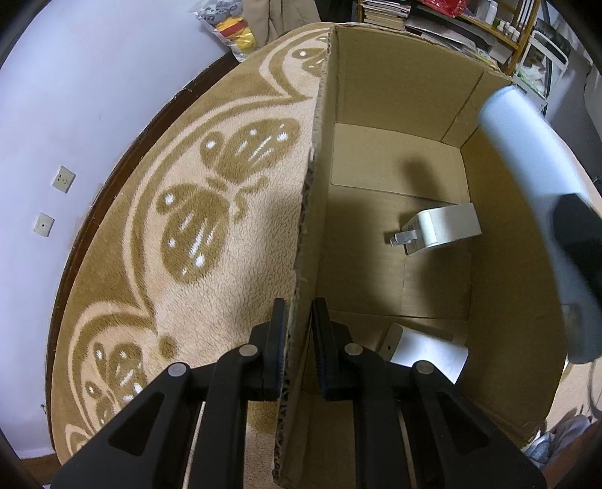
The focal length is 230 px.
- What's farther from the viewpoint: pixel [399, 296] or pixel [297, 127]?
= pixel [297, 127]
- Work out whether pixel [311, 62] or pixel [215, 212] is the more distant one.
= pixel [311, 62]
- Is pixel [230, 189] at a shallower depth than pixel [187, 81]? Write 1 for yes and 0 for no.
= 1
- What's the range from the camera to pixel [241, 340]? Measure in inches. Just the number.
= 6.8
- Work out how far pixel [399, 296] is from pixel [187, 81]. Measure in inches. Just the number.
= 47.1
- Work out how far pixel [311, 62] is from pixel [241, 340]. Measure in inches. Just the number.
= 14.2
